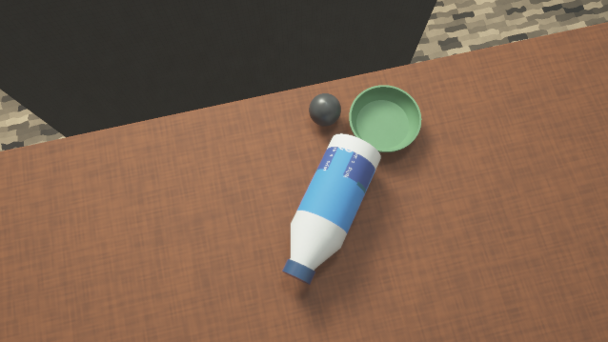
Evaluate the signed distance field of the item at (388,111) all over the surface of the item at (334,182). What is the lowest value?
9 mm.
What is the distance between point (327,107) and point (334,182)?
91 mm.
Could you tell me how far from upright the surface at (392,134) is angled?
90°.
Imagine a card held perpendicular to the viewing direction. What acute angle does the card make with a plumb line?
72°.
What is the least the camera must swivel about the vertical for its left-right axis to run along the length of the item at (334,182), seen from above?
65°.
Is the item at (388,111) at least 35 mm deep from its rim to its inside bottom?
No.
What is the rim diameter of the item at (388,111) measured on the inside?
74 mm.
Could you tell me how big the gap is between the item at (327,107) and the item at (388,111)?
9 mm.
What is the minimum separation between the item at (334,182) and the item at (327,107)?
21 mm.
